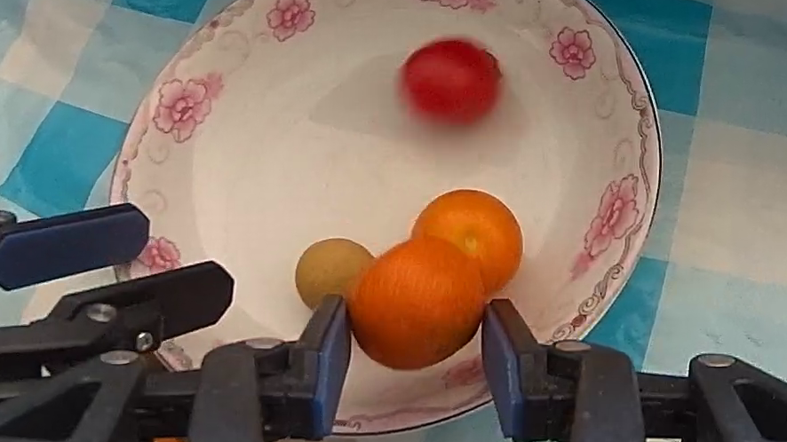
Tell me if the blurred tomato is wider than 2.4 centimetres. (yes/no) Yes.
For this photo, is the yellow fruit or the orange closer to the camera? Measured from the camera, the closer of the yellow fruit and the orange is the orange.
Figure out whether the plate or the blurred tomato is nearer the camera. Of the blurred tomato and the plate, nearest the camera position is the blurred tomato.
